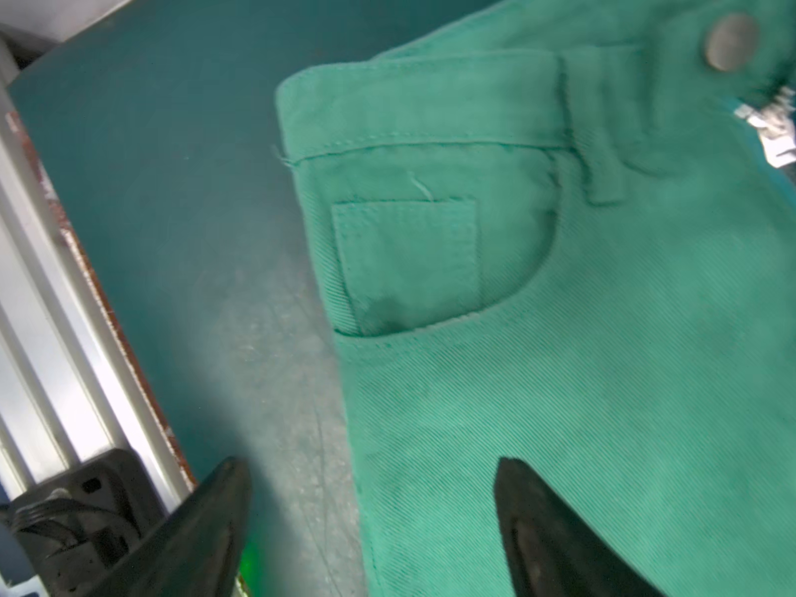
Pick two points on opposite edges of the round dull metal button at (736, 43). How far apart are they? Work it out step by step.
True size ≈ 1.7 cm
Edges: (710, 30), (754, 52)
Size in pixels = √((754 - 710)² + (52 - 30)²) = 49 px
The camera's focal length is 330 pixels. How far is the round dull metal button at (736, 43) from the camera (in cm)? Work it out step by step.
Distance = focal length × true size / size in pixels = 330 × 1.7 / 49 = 11.4 cm
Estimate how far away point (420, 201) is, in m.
0.14
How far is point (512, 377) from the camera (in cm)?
14.3
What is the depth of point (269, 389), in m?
0.16
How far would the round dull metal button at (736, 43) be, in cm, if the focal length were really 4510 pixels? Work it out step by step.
Distance = focal length × true size / size in pixels = 4510 × 1.7 / 49 = 156.5 cm
